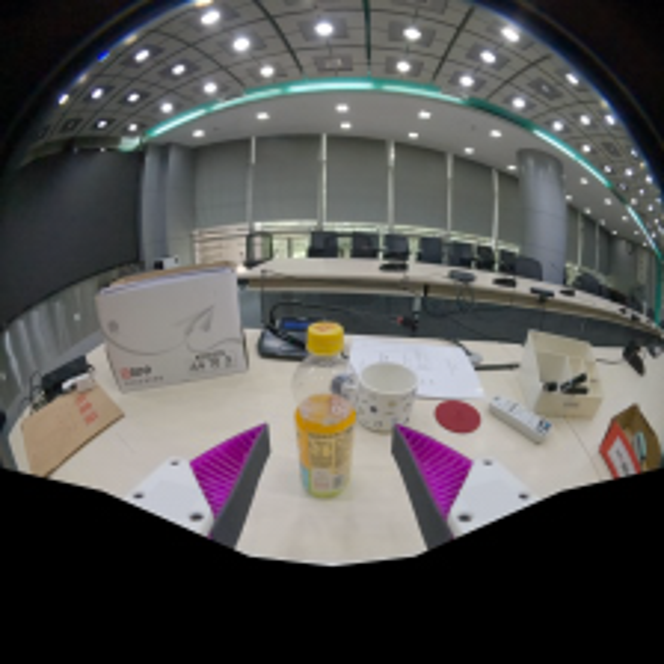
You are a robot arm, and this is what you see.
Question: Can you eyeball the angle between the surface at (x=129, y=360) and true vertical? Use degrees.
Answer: 2

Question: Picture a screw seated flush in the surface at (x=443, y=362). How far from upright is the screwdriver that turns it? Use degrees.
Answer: 2

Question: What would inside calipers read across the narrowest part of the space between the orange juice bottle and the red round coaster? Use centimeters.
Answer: 20

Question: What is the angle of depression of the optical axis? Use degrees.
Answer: 23

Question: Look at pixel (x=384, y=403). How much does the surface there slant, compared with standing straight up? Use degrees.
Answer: 2

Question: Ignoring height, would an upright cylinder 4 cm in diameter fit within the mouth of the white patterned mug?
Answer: yes

